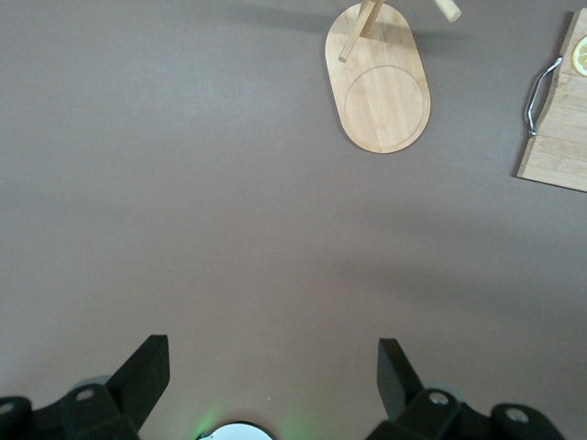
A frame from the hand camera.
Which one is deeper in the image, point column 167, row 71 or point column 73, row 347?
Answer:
point column 73, row 347
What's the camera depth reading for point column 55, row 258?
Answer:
0.639 m
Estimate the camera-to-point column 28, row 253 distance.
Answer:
0.640 m
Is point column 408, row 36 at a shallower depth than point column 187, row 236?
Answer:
yep
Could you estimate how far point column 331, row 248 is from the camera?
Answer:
0.602 m
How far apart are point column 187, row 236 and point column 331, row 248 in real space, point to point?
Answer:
0.248 m
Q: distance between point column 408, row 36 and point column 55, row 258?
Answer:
0.701 m
